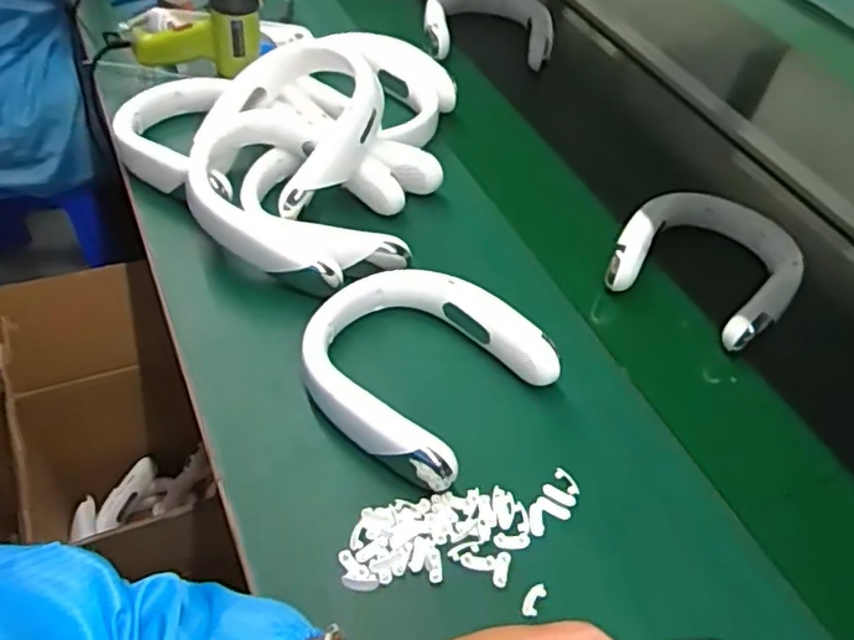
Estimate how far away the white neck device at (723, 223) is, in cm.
80.9
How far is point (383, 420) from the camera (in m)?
0.611
